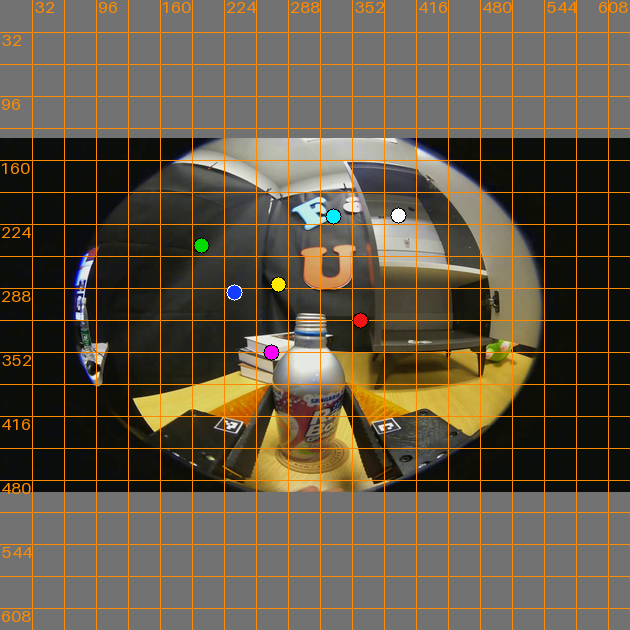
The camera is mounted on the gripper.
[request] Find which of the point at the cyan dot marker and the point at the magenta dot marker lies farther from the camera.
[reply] the point at the cyan dot marker
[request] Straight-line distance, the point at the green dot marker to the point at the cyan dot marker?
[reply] 814 millimetres
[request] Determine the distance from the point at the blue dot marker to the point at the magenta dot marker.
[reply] 560 millimetres
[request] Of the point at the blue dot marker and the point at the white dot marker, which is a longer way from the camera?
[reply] the point at the blue dot marker
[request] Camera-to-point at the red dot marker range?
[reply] 710 millimetres
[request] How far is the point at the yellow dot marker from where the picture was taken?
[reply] 843 millimetres
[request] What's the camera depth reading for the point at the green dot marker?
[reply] 591 millimetres
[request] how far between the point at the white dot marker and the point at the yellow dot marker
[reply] 764 millimetres
